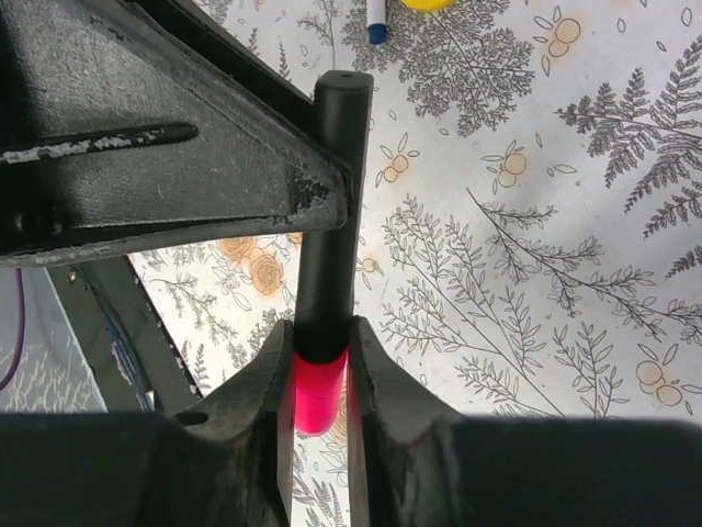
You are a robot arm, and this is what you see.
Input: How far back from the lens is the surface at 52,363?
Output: I'd estimate 0.499m.
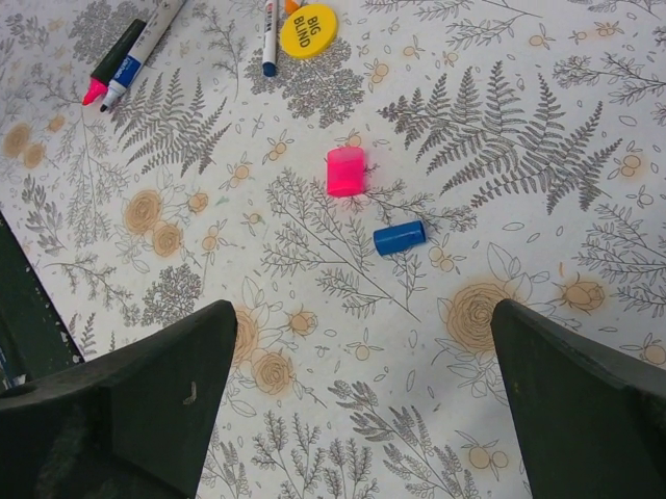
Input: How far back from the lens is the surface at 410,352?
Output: I'd estimate 0.269m.
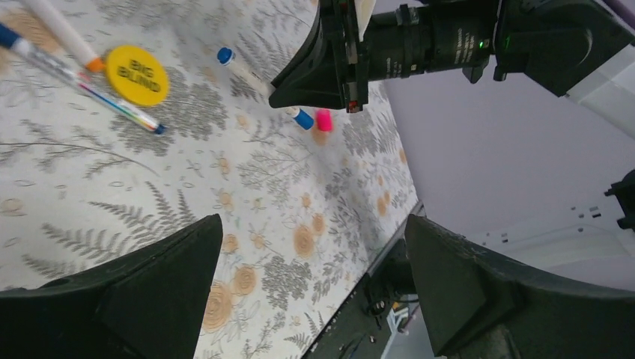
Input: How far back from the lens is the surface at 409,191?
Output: I'd estimate 0.777m.
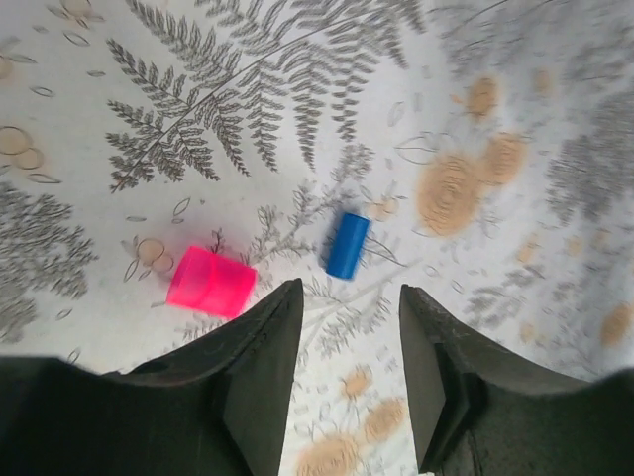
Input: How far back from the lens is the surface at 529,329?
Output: I'd estimate 0.289m.
